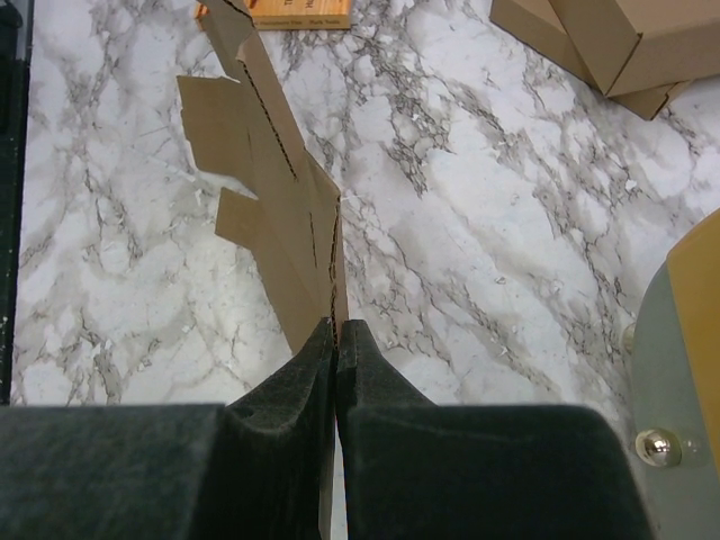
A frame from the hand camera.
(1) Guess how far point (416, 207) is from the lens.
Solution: 39.7 cm
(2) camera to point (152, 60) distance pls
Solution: 49.4 cm
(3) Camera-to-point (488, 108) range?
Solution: 43.2 cm
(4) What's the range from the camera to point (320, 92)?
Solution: 45.6 cm
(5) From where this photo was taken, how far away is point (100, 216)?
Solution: 42.0 cm
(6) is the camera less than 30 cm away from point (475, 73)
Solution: no
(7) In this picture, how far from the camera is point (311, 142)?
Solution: 43.3 cm
